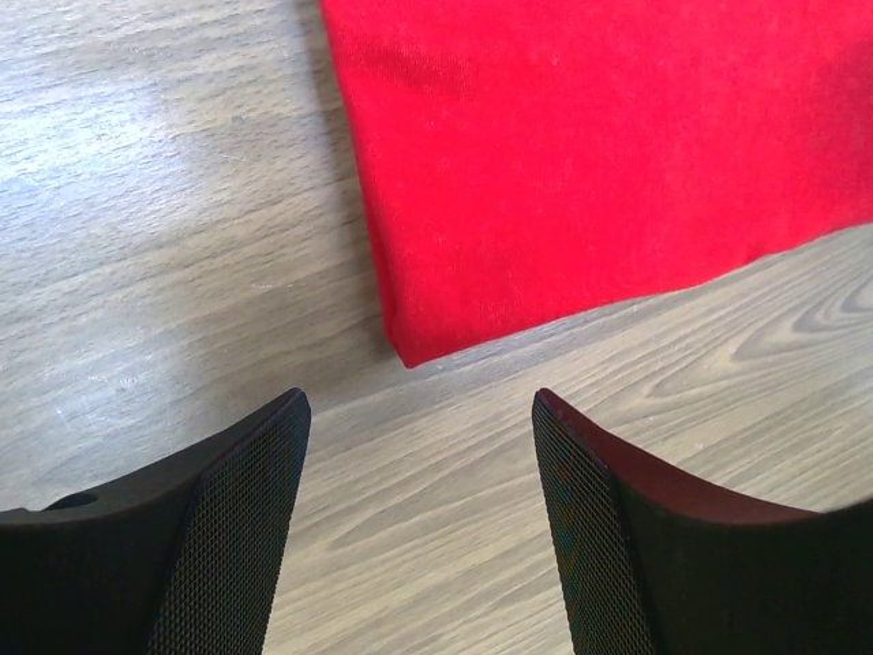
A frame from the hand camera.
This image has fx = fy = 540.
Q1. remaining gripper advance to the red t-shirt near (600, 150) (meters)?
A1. 0.066 meters

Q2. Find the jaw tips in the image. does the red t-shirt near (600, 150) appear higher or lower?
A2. higher

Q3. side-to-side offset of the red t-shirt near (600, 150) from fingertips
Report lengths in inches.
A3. 2.2 inches right

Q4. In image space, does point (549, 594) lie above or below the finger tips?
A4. below

